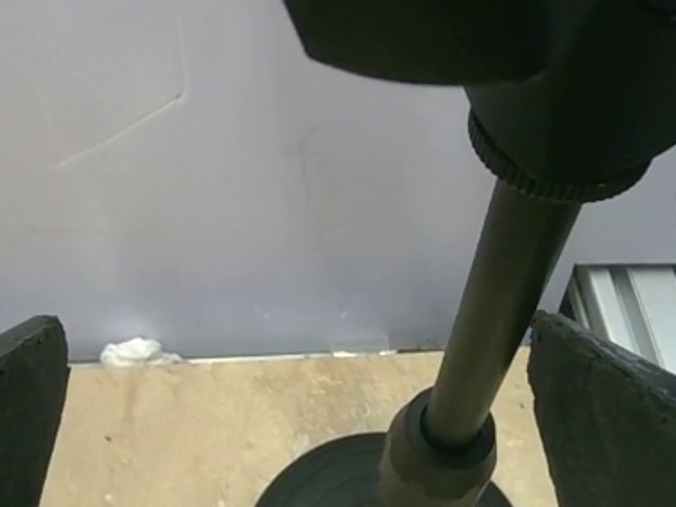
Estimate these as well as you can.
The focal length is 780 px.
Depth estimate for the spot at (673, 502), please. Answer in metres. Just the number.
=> 0.098
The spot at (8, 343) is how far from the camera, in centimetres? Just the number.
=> 12.1
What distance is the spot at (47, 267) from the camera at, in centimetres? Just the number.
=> 32.3
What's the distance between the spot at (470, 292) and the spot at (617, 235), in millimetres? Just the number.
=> 237
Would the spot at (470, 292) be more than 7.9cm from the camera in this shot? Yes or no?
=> yes
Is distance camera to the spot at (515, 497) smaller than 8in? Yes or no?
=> no
